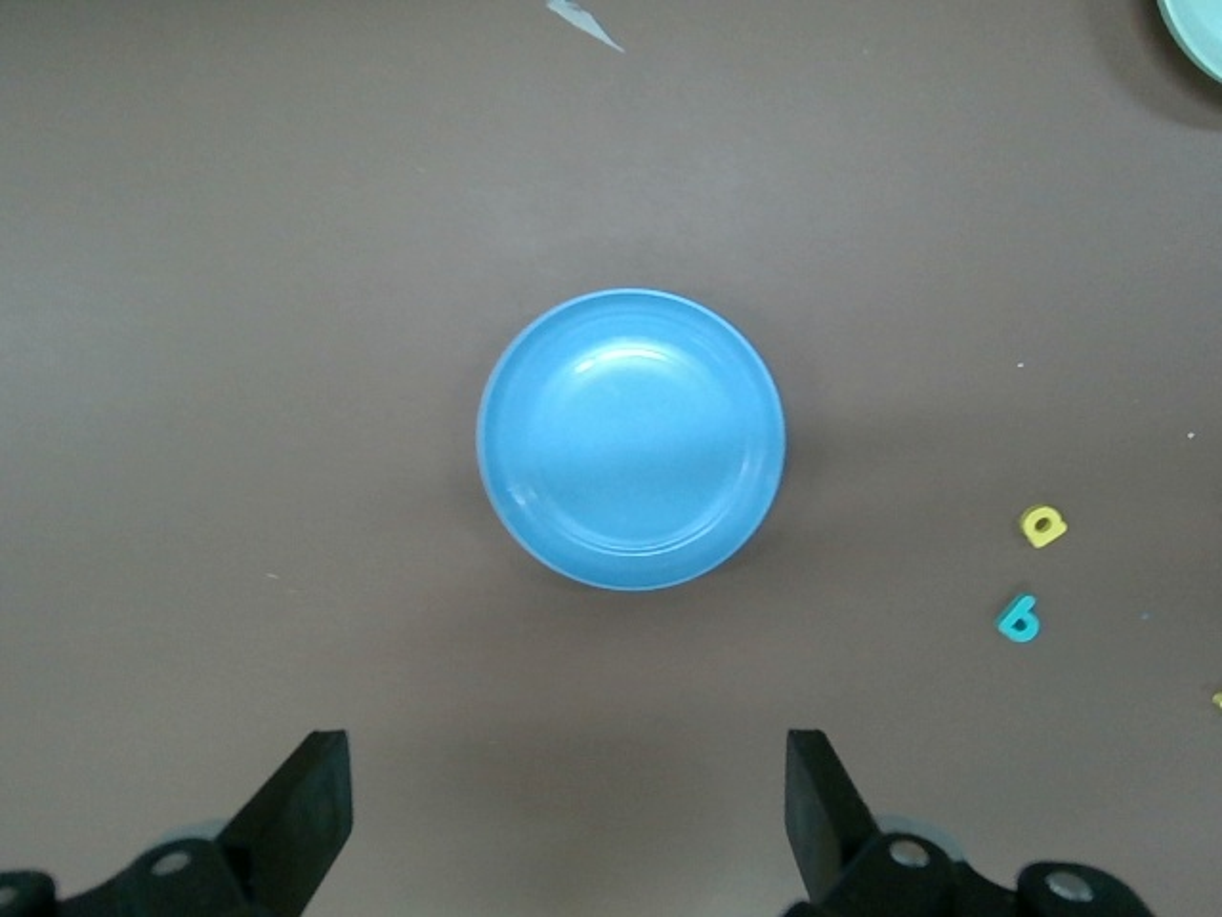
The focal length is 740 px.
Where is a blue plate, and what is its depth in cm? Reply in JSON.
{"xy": [634, 425], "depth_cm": 49.4}
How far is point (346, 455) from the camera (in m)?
0.516
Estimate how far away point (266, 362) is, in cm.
50.6
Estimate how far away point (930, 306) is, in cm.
47.9
